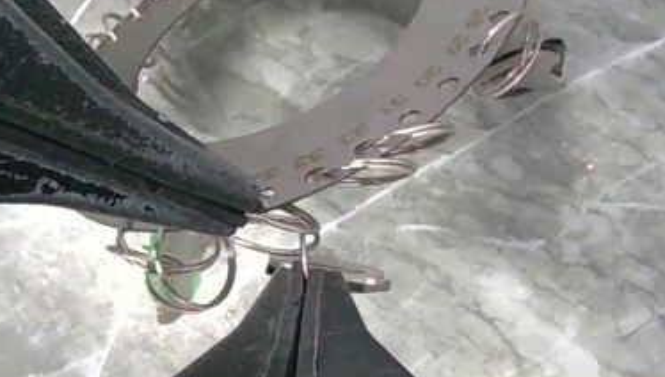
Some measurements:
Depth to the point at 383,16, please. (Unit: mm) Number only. 255
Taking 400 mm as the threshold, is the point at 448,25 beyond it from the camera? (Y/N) N
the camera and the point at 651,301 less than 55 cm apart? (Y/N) Y
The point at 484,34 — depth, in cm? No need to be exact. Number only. 17
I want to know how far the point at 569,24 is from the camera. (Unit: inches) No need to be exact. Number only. 10
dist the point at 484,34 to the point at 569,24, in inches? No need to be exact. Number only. 3
